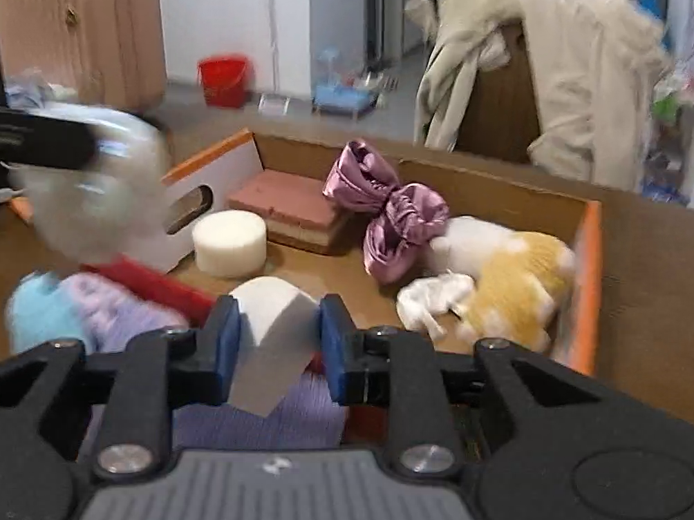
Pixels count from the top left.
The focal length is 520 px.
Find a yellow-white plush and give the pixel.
(513, 276)
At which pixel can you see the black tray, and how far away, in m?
can't see any black tray
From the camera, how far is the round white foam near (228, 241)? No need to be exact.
0.40 metres
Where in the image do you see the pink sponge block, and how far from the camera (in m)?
(284, 207), 0.45 metres
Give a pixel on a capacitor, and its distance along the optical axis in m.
no capacitor in view
